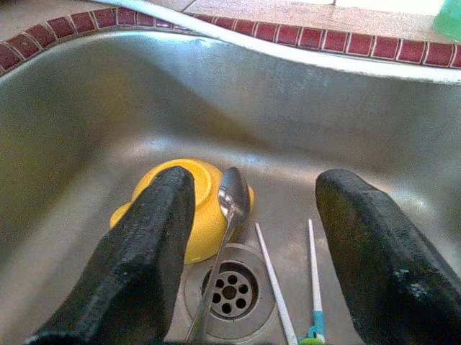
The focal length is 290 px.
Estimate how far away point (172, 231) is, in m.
0.068
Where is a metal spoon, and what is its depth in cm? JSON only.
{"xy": [233, 194], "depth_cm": 27.8}
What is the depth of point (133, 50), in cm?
26.6
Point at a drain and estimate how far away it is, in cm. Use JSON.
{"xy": [235, 289], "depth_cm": 25.3}
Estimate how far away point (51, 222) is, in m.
0.278
